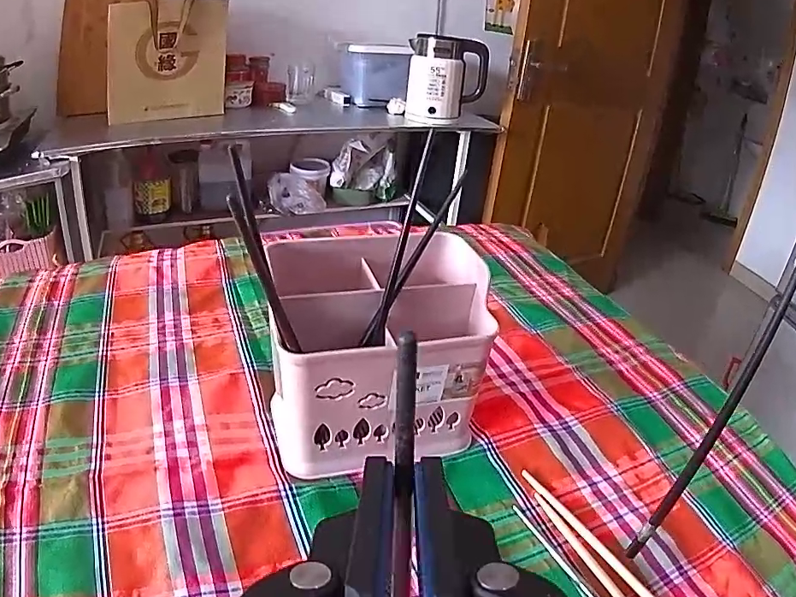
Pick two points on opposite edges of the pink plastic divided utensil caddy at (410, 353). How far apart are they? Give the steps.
Physical size ≈ 14.2 cm
Edge pixels: (274, 360), (489, 349)
Size in pixels = √((489 − 274)² + (360 − 349)²) = 215 px
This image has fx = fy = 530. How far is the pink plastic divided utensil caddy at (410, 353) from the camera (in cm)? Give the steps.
Depth = focal length × physical size ÷ size in pixels = 530 × 14.2 ÷ 215 = 35.0 cm
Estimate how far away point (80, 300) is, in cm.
50.4
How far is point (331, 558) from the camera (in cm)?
8.9
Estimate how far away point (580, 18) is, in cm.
130.8
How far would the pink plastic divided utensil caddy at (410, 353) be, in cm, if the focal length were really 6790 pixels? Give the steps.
Depth = focal length × physical size ÷ size in pixels = 6790 × 14.2 ÷ 215 = 448.5 cm
